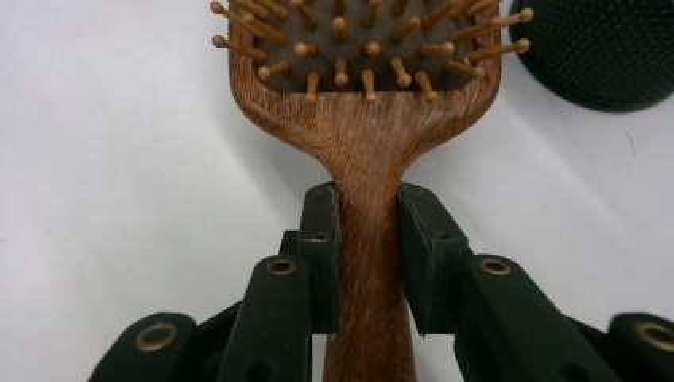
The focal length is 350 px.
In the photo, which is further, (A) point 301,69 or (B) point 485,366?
(A) point 301,69

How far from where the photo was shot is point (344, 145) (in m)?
0.090

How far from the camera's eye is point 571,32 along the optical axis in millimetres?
134

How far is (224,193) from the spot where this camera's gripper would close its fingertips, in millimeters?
56

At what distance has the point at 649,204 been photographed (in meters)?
0.140

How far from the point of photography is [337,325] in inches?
2.93

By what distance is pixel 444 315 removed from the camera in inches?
2.84

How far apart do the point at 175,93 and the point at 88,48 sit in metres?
0.046

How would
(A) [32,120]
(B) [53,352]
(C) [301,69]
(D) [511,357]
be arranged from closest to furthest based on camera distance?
(D) [511,357], (C) [301,69], (B) [53,352], (A) [32,120]

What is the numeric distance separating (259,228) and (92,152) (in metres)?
0.074

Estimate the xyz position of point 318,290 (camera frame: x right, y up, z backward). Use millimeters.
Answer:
(-4, -20, -71)

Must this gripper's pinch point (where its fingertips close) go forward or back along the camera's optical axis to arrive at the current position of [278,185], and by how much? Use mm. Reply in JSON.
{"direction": "forward", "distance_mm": 23}

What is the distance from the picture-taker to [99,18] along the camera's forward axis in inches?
6.08

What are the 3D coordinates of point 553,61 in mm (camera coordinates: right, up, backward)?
(93, 55, -146)

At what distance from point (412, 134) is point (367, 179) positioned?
0.017 m

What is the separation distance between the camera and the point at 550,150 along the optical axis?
0.146 m

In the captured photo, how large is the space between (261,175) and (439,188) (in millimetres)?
71

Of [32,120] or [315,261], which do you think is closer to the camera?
[315,261]

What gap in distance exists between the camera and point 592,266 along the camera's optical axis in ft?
0.431

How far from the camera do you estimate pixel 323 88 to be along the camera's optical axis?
91 mm

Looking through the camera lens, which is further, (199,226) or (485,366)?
(199,226)

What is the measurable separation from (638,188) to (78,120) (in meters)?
0.232

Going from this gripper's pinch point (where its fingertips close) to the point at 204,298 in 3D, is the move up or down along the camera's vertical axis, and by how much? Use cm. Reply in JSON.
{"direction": "down", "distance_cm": 3.2}

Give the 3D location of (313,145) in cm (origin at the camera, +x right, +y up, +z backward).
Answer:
(-0.6, 1.2, -9.0)

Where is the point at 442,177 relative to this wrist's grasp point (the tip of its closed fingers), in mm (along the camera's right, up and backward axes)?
(34, 12, -27)

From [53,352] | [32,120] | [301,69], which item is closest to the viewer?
[301,69]

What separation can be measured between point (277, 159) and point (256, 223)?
0.088 ft
